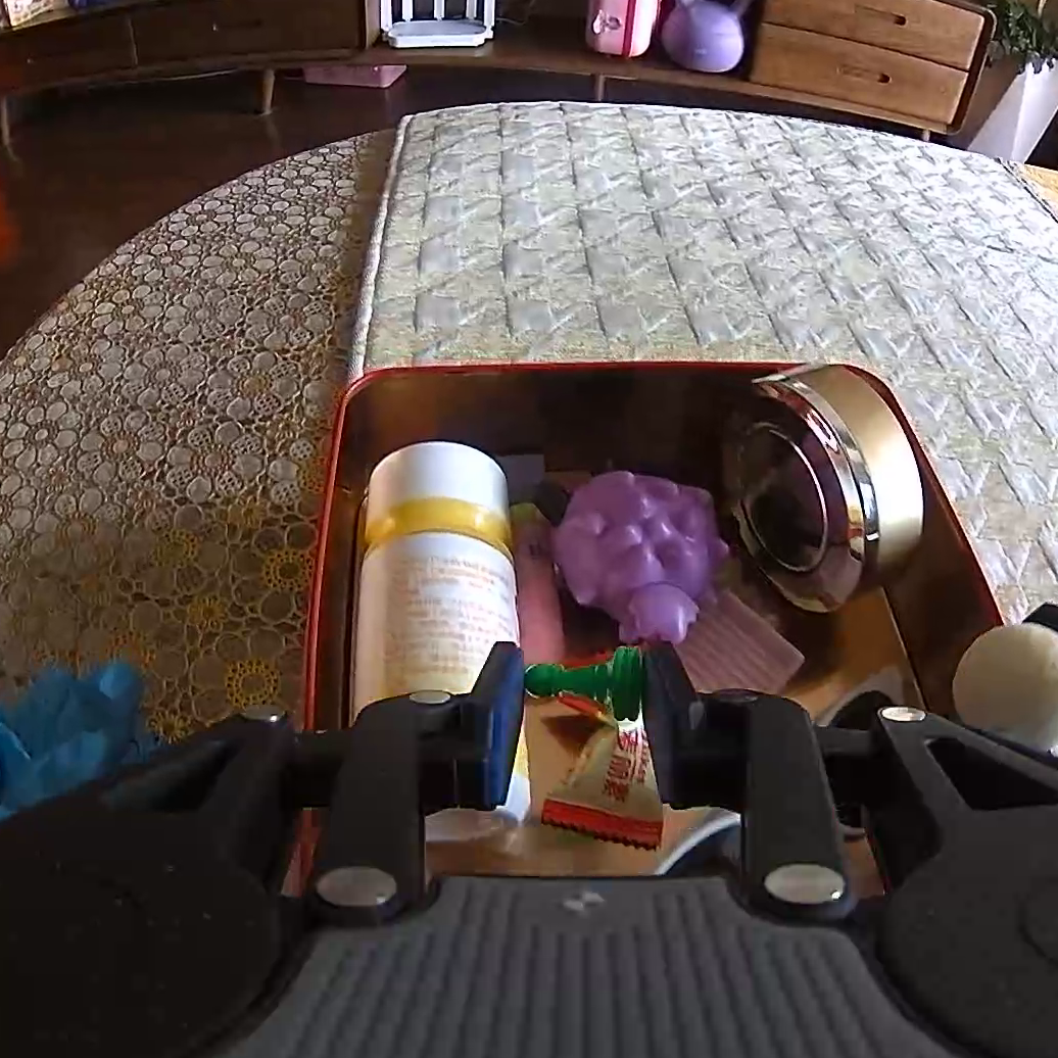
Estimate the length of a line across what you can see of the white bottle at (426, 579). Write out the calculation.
True size ≈ 4.3 cm
Edge pixels: (358, 579), (515, 579)
Size in pixels = 515 − 358 = 157 px
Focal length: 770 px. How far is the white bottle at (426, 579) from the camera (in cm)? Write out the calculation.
Depth = focal length × true size ÷ size in pixels = 770 × 4.3 ÷ 157 = 21.1 cm
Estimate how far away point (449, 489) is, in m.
0.21
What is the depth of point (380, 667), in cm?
18.0
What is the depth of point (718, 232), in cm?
41.9
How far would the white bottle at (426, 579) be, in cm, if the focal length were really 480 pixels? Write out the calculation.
Depth = focal length × true size ÷ size in pixels = 480 × 4.3 ÷ 157 = 13.1 cm
